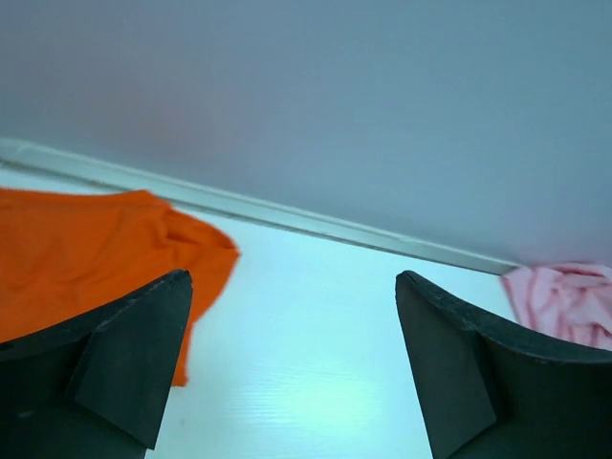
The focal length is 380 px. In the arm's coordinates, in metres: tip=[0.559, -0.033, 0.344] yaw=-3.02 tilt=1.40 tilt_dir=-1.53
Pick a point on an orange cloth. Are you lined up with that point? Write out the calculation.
Orange cloth: pixel (75, 252)
Where the gripper would land if it went straight down: (181, 376)
Offset right in the picture ≈ -0.126 m
Offset up in the picture ≈ 0.107 m
Picture right, in the arm's axes = (cos(yaw), sin(yaw)) = (cos(-3.02), sin(-3.02)) = (-0.993, -0.121)
Picture up, in the arm's axes = (-sin(yaw), cos(yaw)) = (0.121, -0.993)
Move = offset right · picture right + offset up · picture up = -0.126 · (-0.993, -0.121) + 0.107 · (0.121, -0.993) = (0.138, -0.091) m
Goal = tip + move = (0.559, -0.033) + (0.138, -0.091) = (0.697, -0.124) m
Length of the move = √(0.138² + (-0.091)²) = 0.165 m
Lined up (within 0.02 m)? 0.165 ≥ 0.02, so no
